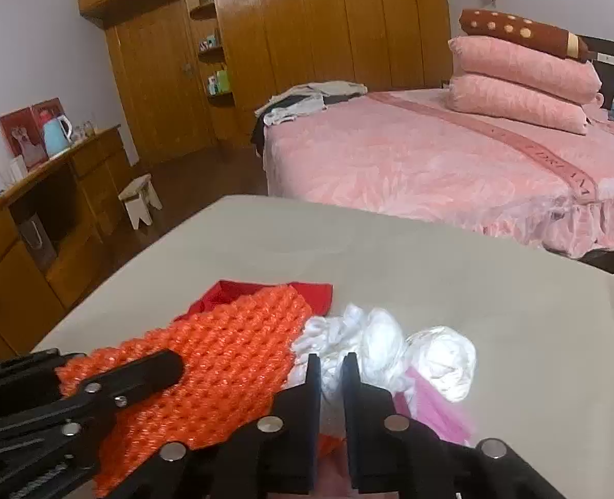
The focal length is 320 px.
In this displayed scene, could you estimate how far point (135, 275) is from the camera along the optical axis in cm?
37.9

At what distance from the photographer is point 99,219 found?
161.0 cm

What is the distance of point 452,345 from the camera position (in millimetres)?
156

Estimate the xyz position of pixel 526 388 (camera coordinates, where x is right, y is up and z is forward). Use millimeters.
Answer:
(149, -91, 162)

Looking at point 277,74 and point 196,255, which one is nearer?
point 196,255

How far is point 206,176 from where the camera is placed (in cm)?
256.8

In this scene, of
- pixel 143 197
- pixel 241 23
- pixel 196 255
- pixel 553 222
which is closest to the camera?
pixel 196 255

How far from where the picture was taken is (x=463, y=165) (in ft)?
2.064

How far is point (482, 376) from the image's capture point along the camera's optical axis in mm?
180

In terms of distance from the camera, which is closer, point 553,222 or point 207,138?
point 553,222

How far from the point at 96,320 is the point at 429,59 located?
3627mm

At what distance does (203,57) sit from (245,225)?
3.107 meters

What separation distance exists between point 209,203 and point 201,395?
80.68 inches

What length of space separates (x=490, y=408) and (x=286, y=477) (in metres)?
0.163

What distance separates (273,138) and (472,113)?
2.647ft

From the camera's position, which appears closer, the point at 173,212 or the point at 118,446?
the point at 118,446

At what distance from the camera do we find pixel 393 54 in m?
2.734

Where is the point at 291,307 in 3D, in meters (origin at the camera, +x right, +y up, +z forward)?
(-0.009, -0.032, 0.171)

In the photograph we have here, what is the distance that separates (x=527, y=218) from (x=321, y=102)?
1.286 m

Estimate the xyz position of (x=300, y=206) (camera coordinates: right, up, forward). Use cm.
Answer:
(-1.0, 6.1, 44.4)

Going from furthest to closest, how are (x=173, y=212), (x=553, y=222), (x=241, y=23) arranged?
1. (x=241, y=23)
2. (x=173, y=212)
3. (x=553, y=222)

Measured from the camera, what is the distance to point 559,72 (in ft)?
2.434

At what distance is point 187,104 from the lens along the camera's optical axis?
10.277 ft
